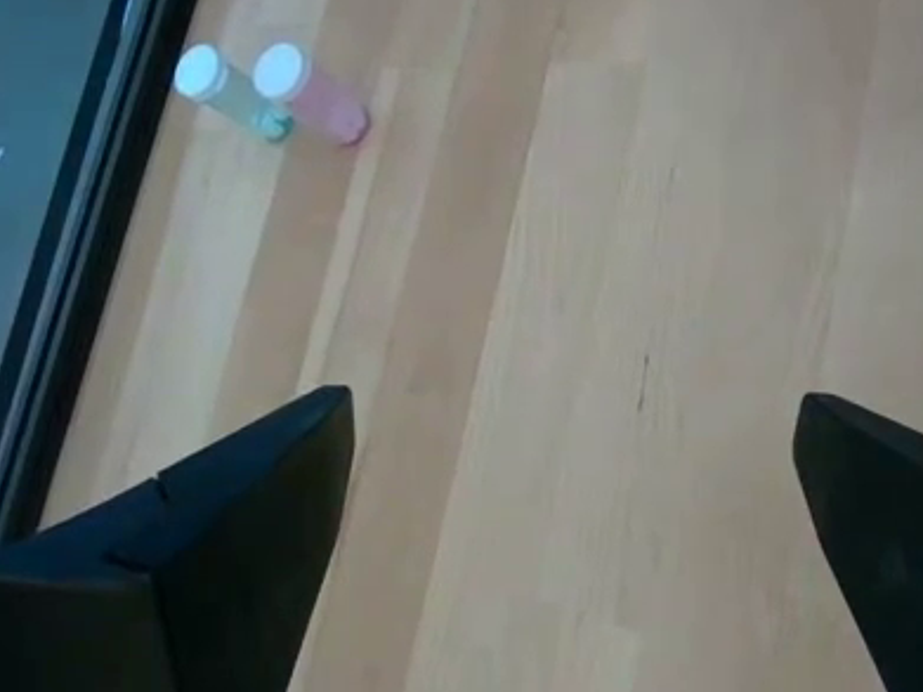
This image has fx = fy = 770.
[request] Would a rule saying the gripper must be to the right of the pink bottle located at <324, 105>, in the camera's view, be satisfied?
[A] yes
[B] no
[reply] [A] yes
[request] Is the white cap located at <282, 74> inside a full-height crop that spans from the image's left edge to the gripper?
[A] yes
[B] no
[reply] [A] yes
